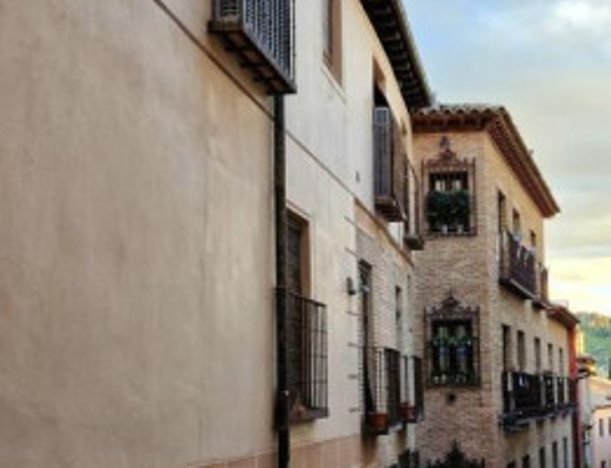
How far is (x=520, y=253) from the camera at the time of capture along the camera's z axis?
24.8 m

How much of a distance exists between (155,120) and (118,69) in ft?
1.85

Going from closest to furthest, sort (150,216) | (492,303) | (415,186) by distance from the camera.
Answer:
(150,216)
(415,186)
(492,303)

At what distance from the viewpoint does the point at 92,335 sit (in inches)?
199

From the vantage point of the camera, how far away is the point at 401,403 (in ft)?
45.2

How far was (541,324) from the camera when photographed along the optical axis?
29.4 m

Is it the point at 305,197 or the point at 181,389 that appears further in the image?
the point at 305,197

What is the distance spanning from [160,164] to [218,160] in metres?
1.10

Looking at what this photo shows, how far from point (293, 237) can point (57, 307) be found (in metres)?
5.00

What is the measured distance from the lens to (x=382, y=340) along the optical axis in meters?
13.6

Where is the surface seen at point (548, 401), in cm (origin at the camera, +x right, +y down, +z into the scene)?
(674, 464, 2722)

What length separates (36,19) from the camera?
15.4 ft

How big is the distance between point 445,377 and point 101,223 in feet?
56.0

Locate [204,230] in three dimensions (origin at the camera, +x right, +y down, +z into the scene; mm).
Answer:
(-664, -19, 6784)

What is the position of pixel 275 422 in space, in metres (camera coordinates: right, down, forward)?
(-0.24, 1.53, 8.12)

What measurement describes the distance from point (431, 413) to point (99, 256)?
668 inches

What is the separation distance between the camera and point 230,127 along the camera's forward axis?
744cm

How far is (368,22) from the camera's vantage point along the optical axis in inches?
530

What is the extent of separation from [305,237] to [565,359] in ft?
92.1

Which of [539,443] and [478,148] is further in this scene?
[539,443]

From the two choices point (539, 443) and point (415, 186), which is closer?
point (415, 186)

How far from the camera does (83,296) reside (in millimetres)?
4986

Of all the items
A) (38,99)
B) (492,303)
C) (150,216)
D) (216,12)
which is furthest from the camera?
(492,303)
